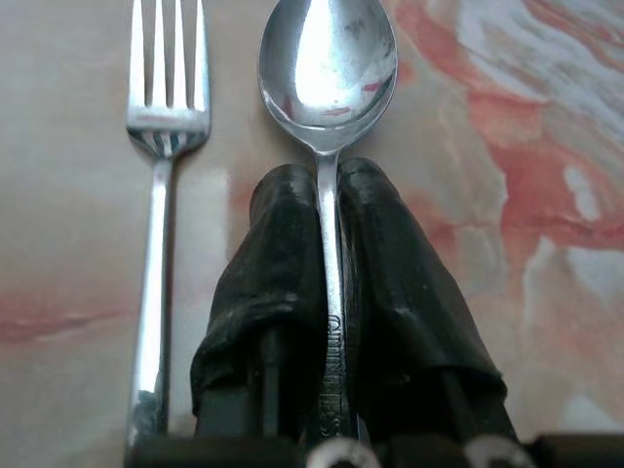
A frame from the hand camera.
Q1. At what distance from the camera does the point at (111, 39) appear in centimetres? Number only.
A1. 12.8

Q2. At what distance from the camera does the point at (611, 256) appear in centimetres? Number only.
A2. 12.8

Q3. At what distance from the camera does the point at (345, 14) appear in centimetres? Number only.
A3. 11.4

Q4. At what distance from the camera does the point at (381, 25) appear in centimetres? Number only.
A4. 11.6

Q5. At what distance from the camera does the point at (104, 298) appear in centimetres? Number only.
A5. 8.7

